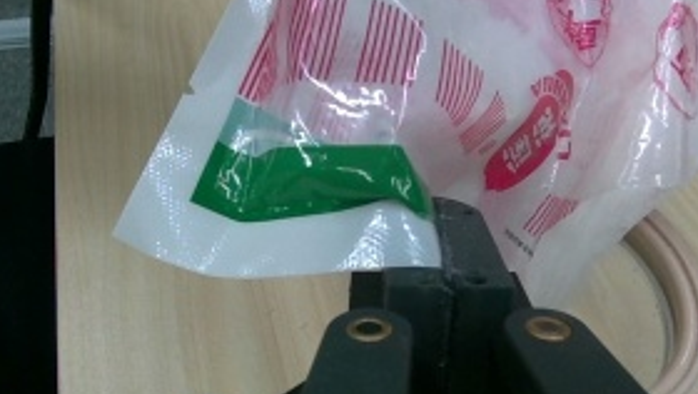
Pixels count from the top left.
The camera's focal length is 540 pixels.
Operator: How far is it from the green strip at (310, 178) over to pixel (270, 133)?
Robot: about 1.1 centimeters
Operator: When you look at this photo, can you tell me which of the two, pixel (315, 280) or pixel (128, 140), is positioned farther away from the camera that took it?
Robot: pixel (128, 140)
